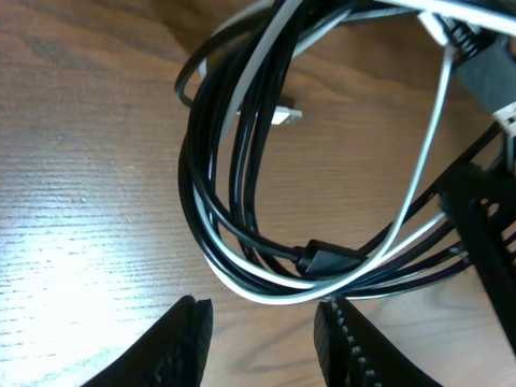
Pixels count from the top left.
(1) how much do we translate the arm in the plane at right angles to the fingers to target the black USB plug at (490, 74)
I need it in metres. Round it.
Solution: right by 0.07, up by 0.06
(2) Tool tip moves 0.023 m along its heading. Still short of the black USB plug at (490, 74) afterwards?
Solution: Yes.
